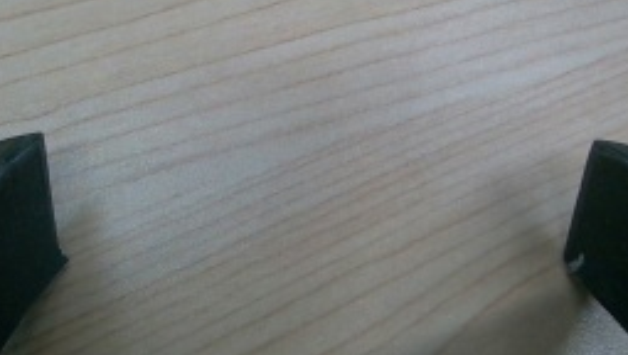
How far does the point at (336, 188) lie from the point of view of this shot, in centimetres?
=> 10.6 centimetres
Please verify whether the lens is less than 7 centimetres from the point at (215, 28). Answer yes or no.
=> no
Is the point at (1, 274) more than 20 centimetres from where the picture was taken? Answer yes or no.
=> no
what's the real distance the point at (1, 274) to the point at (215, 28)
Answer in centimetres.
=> 7.0 centimetres
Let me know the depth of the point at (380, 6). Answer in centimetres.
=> 12.3 centimetres
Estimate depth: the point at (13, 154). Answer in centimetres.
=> 7.2 centimetres
